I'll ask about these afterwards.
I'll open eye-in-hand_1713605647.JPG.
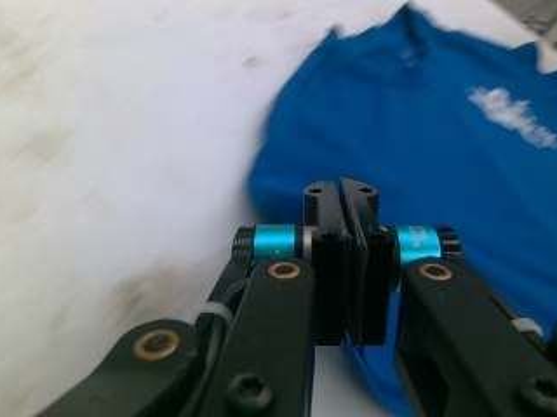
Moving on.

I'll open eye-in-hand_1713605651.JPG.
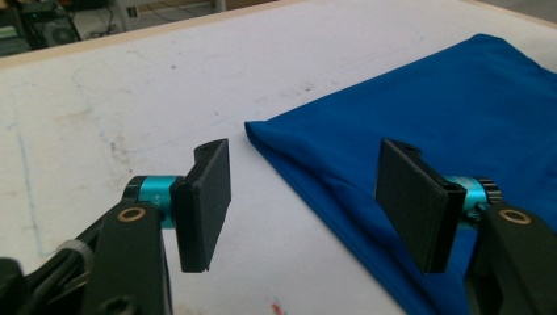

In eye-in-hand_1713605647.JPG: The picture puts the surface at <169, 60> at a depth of 8.2 inches.
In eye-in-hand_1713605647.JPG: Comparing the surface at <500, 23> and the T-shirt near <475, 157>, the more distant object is the surface at <500, 23>.
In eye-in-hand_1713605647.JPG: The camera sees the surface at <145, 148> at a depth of 6.7 inches.
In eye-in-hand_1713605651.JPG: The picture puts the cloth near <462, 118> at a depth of 10.3 inches.
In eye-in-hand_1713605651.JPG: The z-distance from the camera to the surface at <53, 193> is 7.5 inches.
